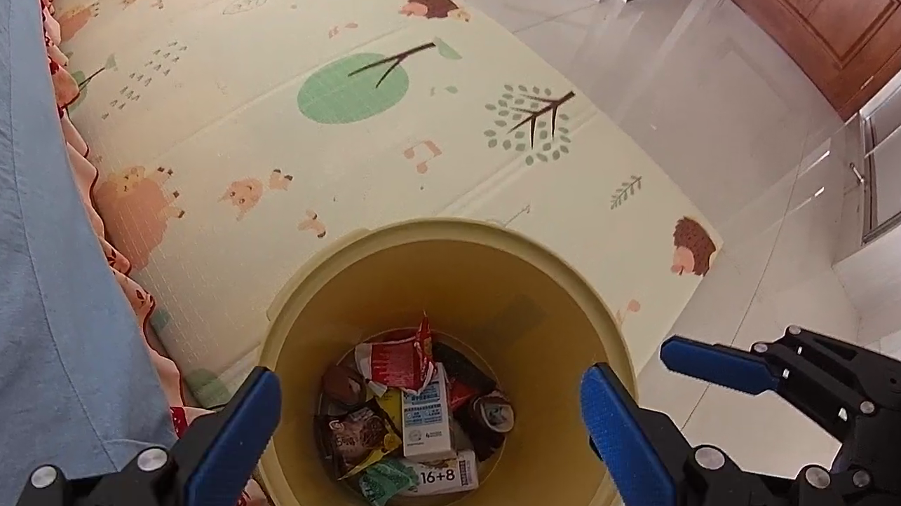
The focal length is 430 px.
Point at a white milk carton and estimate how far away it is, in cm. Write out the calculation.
Pixel: (426, 420)
Opposite edges: (402, 416), (448, 410)
Size in pixels = √((448 - 402)² + (416 - 410)²) = 46 px
Actual size ≈ 5.2 cm
Distance = focal length · actual size / size in pixels = 430 · 5.2 / 46 = 48.6 cm
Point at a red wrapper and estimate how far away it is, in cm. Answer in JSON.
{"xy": [402, 360], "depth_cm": 49.1}
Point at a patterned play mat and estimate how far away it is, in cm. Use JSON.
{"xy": [303, 69], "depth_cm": 72.6}
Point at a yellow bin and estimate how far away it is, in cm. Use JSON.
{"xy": [317, 293], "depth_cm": 30.7}
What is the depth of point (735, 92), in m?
1.043
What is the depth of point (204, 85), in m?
0.677
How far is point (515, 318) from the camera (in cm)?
42.5
